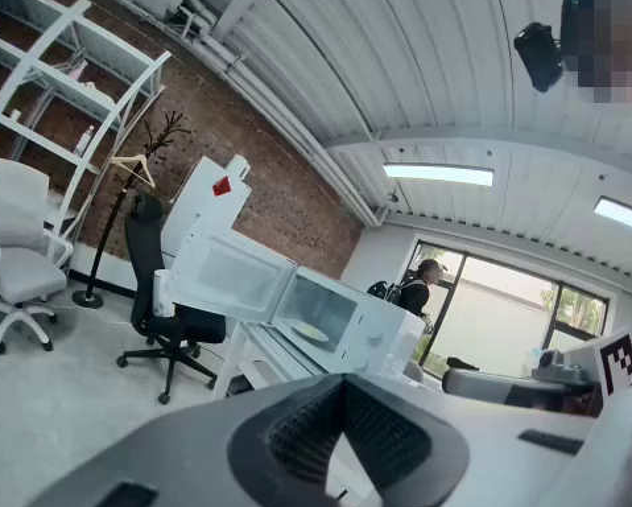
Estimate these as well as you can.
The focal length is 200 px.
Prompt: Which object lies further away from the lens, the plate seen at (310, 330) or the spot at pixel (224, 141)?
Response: the spot at pixel (224, 141)

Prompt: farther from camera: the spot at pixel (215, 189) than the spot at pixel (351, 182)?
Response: no

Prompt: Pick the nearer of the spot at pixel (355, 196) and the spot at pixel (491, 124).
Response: the spot at pixel (491, 124)

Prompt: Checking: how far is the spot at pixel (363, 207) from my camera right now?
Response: approximately 3.31 meters

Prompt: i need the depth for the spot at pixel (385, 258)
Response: approximately 3.40 meters

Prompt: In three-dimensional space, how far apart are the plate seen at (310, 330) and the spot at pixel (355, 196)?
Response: approximately 2.81 meters

